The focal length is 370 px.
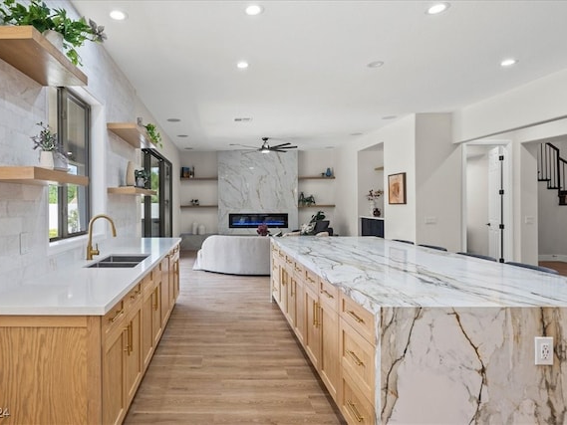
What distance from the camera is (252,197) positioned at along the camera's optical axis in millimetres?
10391

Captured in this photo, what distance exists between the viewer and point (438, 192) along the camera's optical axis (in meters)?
6.34

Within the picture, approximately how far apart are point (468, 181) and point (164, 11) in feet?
26.6

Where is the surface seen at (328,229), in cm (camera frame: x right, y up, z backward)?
(108, -41, -887)

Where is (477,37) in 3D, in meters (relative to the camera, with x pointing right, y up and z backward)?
(1.80, 1.63, -3.46)

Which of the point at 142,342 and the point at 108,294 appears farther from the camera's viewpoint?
the point at 142,342

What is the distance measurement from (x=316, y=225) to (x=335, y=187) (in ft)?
6.63

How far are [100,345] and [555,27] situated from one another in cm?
428

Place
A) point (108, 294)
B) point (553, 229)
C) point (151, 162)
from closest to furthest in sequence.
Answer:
point (108, 294) → point (151, 162) → point (553, 229)

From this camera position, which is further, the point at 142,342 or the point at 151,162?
the point at 151,162

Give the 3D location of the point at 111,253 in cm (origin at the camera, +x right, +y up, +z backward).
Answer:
(-160, -38, -335)

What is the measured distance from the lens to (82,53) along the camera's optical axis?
2.93 m

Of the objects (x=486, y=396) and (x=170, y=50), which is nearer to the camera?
(x=486, y=396)

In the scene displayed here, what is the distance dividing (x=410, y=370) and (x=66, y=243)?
7.91 feet

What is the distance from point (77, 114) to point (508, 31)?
3936 millimetres

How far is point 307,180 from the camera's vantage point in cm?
1076

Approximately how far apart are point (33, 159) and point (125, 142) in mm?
2152

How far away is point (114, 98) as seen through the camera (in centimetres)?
381

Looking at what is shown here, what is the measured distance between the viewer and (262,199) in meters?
10.4

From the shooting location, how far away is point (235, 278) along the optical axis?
645 centimetres

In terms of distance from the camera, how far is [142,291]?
99.1 inches

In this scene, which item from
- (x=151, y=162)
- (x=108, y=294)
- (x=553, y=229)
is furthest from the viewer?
(x=553, y=229)

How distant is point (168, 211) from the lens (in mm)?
8767
